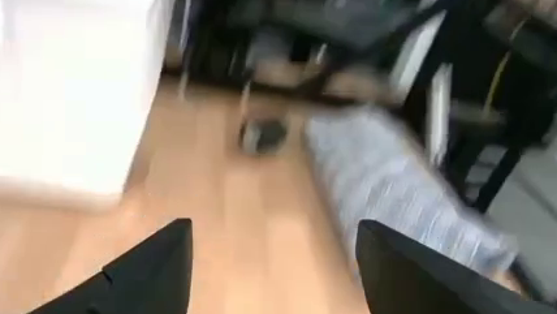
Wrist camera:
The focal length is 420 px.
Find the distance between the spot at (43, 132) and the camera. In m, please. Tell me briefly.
Looking through the camera, the spot at (43, 132) is about 0.358m away.
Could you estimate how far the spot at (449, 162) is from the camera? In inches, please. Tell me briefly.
The depth of the spot at (449, 162) is 36.6in.
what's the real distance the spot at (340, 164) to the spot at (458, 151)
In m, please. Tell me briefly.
distance from the spot at (340, 164) to the spot at (458, 151) is roughly 0.459m
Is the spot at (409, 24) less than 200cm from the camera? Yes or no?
Yes
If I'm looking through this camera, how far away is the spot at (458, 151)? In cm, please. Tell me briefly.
The spot at (458, 151) lies at roughly 91.2cm from the camera.
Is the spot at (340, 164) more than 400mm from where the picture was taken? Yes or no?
Yes
